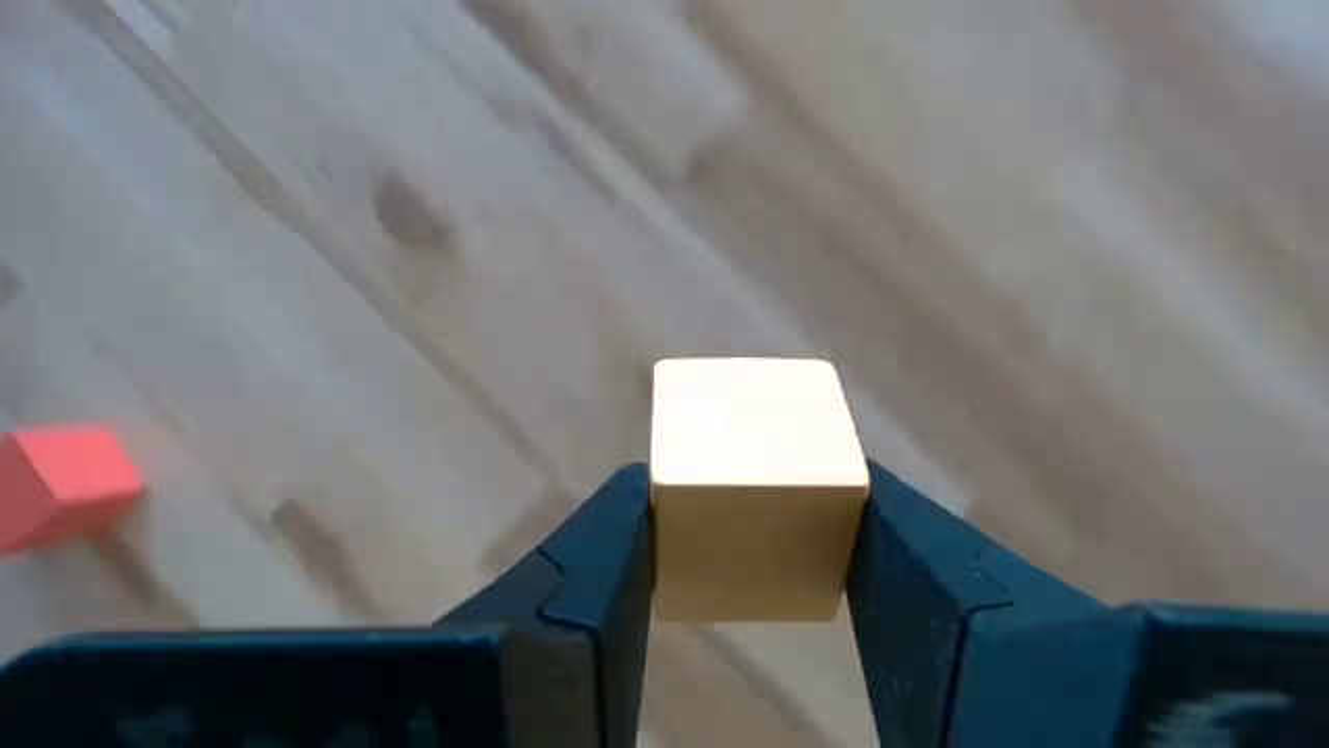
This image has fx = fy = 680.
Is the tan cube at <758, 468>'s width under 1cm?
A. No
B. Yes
A
